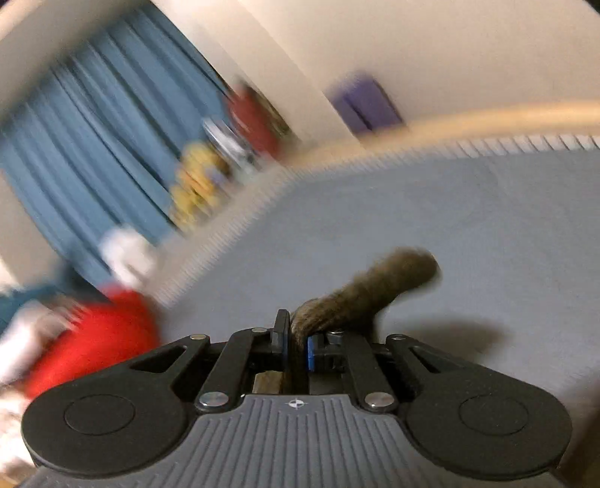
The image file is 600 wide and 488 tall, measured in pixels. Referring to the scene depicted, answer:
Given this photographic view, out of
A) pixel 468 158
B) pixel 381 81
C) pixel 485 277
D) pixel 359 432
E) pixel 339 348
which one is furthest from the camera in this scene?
pixel 381 81

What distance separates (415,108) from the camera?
0.89m

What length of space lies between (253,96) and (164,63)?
1051mm

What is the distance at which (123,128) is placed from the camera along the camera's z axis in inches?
56.56

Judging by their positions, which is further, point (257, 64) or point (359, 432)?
point (257, 64)

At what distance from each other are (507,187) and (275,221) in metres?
0.71

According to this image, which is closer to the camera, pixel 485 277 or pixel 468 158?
pixel 485 277

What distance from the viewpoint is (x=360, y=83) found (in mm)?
893

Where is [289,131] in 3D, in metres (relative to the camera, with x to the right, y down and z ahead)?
(-0.038, -0.566, 1.209)

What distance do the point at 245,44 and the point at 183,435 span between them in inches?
56.23

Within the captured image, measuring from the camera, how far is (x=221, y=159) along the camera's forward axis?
129.4cm

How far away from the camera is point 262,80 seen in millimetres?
1096

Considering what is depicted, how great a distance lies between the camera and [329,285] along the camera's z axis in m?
0.47

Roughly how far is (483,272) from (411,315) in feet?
0.34

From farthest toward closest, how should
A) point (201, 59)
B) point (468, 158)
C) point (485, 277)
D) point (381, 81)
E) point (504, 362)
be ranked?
point (201, 59) > point (381, 81) > point (468, 158) > point (485, 277) > point (504, 362)

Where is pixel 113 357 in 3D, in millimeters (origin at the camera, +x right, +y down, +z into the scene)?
(-466, 262, 561)

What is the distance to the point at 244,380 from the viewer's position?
66 millimetres

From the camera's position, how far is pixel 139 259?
109.1cm

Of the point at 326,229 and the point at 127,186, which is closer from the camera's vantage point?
the point at 326,229

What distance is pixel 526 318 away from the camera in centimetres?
20.1

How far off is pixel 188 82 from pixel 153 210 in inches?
35.73

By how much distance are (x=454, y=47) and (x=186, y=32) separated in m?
1.31

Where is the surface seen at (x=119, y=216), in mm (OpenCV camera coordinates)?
(-1153, -241, 1533)
